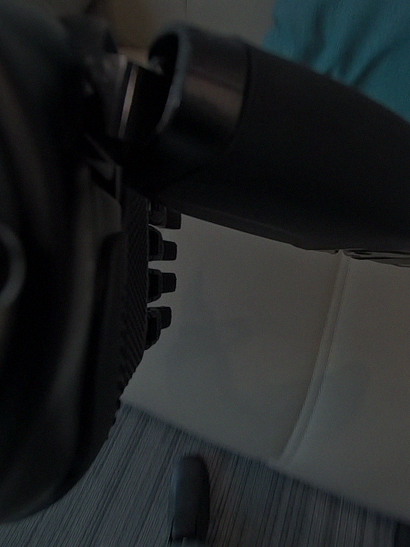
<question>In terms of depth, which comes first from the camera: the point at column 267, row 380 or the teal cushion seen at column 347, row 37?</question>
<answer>The point at column 267, row 380</answer>
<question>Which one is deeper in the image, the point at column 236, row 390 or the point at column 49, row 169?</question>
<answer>The point at column 236, row 390</answer>
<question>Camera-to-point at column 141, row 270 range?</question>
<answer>3 inches</answer>
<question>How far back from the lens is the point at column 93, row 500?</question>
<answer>20 inches</answer>
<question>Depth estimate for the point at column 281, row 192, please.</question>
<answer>2 inches</answer>
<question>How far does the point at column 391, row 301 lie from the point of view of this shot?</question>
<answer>9 inches</answer>
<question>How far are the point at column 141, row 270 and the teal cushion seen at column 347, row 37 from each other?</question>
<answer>15 inches</answer>
